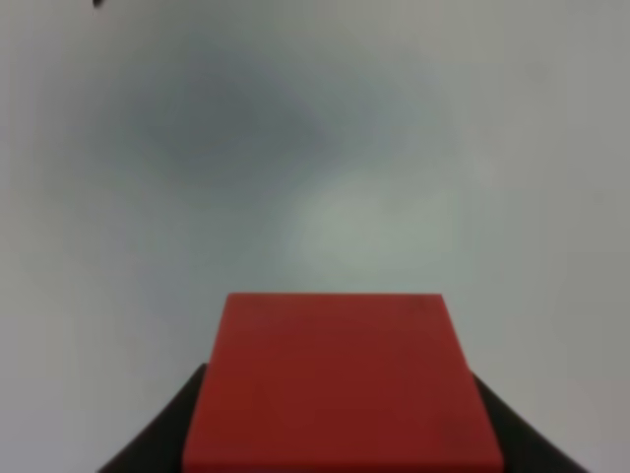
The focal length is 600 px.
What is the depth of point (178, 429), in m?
0.093
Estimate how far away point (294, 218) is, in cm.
26.5
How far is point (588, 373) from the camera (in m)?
0.295
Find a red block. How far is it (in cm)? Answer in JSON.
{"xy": [355, 383], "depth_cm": 9.2}
